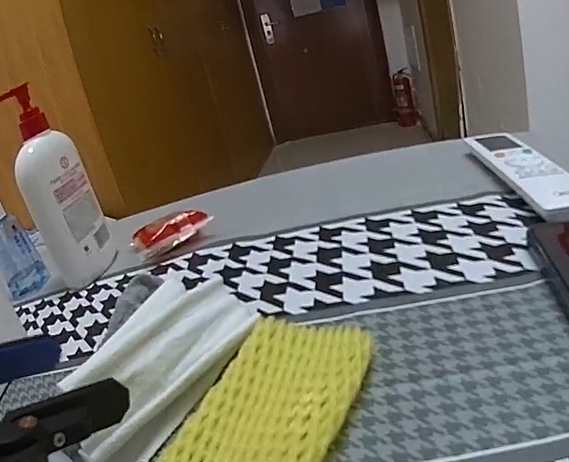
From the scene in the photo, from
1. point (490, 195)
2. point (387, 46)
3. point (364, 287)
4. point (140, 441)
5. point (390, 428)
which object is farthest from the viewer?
point (387, 46)

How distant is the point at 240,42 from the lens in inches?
134.94

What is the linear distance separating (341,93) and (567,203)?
3607 millimetres

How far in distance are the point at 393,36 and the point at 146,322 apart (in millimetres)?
3705

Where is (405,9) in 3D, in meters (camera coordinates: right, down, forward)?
(0.768, -1.622, 3.009)

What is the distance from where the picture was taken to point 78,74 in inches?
52.75

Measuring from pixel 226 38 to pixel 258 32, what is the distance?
599mm

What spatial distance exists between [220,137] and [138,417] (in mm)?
2520

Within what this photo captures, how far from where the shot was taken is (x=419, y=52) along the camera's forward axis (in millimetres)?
2829

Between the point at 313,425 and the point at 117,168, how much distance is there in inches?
58.74

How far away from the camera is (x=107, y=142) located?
1473 mm

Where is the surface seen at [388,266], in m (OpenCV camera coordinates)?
(0.064, 0.022, 0.286)

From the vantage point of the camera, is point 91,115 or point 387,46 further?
point 387,46

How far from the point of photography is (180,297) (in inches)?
9.48

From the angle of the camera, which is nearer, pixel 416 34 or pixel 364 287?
pixel 364 287

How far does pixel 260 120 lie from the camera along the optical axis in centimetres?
361.1

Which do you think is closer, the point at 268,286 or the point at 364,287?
the point at 364,287

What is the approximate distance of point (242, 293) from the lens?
0.306 metres

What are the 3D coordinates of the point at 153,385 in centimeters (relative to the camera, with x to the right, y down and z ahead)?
(-6.3, 6.8, 20.4)

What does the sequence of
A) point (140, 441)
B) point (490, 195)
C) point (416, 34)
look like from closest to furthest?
point (140, 441) < point (490, 195) < point (416, 34)

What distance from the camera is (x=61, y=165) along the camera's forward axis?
1.275 ft

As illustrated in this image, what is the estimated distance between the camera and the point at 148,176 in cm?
172.0

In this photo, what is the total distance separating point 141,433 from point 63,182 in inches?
10.73
